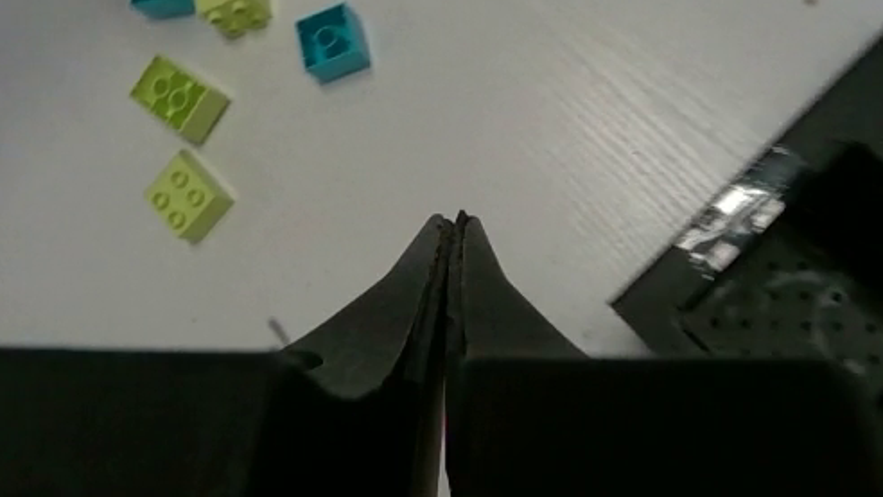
Measure the width of the rounded lime lego at (183, 196) from the image.
a: 0.9in
b: 1.6in
b: 1.6in
At what distance from the camera does the rounded lime lego at (183, 196) appear?
a: 15.4in
b: 9.6in
a: 15.4in
